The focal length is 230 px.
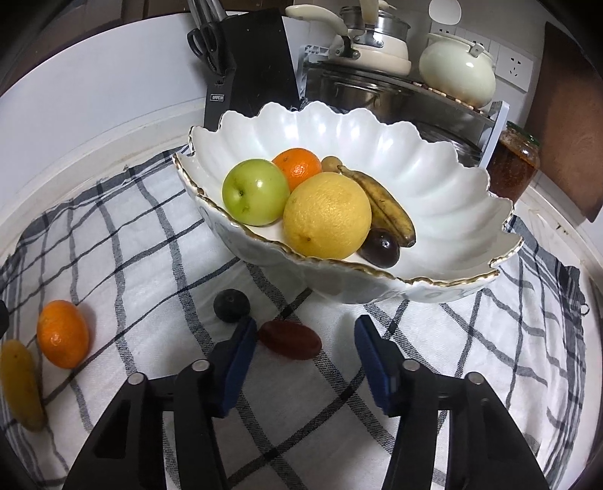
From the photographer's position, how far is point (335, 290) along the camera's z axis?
9.5cm

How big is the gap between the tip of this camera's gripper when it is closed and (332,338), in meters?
0.018

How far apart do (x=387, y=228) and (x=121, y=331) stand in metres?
0.198

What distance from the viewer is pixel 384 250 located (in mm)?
146

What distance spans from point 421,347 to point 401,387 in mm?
75

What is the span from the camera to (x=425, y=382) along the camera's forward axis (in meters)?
0.063

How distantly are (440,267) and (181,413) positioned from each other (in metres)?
0.178

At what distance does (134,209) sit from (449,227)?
12.45 inches

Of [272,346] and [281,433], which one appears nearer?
[281,433]

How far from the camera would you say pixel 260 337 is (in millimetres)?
122

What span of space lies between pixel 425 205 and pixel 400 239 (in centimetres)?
9.9

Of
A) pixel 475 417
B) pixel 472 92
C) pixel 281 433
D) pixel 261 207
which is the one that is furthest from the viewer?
pixel 472 92

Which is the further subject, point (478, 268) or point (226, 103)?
point (226, 103)

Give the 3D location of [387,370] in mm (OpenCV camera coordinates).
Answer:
(29, 39, 72)

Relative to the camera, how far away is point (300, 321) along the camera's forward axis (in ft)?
0.442

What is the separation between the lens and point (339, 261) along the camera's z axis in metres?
0.072

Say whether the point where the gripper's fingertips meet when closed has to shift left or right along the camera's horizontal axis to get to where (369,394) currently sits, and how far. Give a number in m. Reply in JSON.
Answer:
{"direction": "right", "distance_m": 0.034}

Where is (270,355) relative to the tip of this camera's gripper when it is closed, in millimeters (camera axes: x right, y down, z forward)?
(-20, 16, -10)

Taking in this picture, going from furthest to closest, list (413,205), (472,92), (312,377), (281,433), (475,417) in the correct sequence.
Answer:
(472,92) → (413,205) → (312,377) → (281,433) → (475,417)

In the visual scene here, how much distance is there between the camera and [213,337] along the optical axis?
121 mm

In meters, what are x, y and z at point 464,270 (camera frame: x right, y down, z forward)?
(0.098, 0.007, 0.119)

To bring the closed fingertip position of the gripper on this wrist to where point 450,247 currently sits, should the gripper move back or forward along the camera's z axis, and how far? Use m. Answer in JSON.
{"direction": "forward", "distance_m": 0.041}

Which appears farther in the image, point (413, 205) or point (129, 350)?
point (413, 205)

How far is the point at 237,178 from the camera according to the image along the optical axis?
14.1 cm

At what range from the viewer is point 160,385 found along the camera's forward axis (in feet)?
0.213

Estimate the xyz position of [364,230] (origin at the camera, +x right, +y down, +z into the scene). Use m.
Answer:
(0.035, -0.017, 0.132)

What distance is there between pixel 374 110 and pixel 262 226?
14.00 inches
